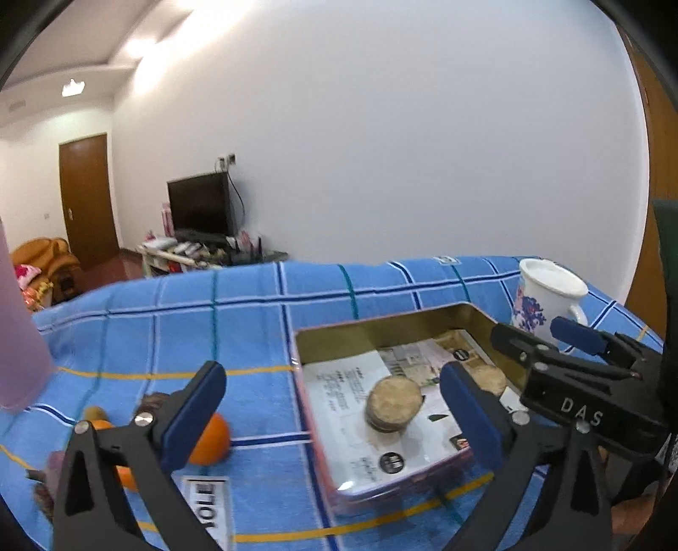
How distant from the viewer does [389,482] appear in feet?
0.33

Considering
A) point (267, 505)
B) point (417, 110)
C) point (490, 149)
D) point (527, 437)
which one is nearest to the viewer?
point (527, 437)

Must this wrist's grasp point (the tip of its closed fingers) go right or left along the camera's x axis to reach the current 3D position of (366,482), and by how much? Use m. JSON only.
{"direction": "right", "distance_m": 0.024}

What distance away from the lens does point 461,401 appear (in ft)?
0.27

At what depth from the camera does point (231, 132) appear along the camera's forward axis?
4.620 ft

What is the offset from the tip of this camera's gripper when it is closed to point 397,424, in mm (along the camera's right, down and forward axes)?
(44, 56, 24)

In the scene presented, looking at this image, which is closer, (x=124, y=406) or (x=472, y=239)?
(x=124, y=406)

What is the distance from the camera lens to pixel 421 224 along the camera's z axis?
44.66 inches

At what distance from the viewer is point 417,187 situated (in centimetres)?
107.4

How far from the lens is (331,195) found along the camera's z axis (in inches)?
50.83

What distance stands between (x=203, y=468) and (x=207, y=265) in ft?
4.71

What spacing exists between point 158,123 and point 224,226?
1.59 meters

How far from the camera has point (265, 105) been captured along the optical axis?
1226mm

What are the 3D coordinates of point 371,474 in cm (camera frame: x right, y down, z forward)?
(2.7, 12.6, 14.3)

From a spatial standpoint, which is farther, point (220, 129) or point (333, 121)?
point (220, 129)

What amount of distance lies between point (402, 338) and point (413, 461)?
13.5cm

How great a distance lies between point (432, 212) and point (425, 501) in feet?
3.79

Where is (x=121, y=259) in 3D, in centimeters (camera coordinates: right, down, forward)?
(-323.0, -46.8, 299.6)

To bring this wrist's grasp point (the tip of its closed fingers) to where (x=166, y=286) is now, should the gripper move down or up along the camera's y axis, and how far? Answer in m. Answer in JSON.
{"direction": "up", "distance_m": 0.039}

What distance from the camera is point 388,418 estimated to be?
15.5cm

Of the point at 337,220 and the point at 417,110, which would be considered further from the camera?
the point at 337,220

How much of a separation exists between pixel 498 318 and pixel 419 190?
0.94 m

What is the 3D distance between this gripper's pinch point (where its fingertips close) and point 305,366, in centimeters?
11.8

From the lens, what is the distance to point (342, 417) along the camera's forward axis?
0.19m

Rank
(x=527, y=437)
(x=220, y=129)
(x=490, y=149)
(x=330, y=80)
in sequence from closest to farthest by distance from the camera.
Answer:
(x=527, y=437) → (x=490, y=149) → (x=330, y=80) → (x=220, y=129)

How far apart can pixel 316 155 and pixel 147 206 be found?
227.0 centimetres

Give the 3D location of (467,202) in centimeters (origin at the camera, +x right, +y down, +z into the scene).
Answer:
(59.9, -38.7, 98.7)
